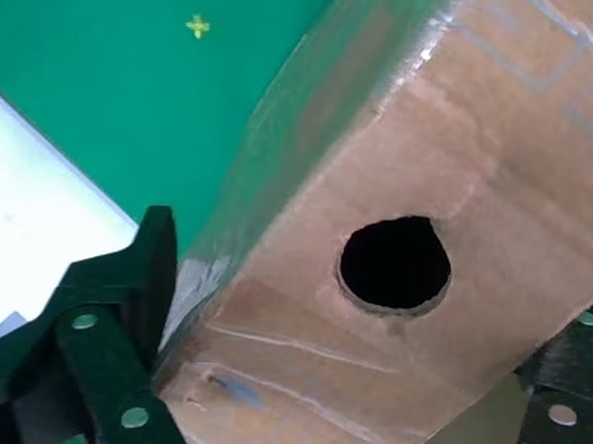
I'd like the distance from the camera to the point at (108, 68).
Answer:
37.7 cm.
What depth does the camera see the point at (140, 73) at?
Answer:
37.3 cm.
What's the distance to the point at (193, 128) from the camera position?
Answer:
38.0 cm.
i need the depth for the point at (202, 108)
Answer:
37.3 cm.
camera to the point at (282, 45) distance pls
Answer:
34.4 cm.
Say the depth of the point at (14, 55).
Answer:
39.0 cm.
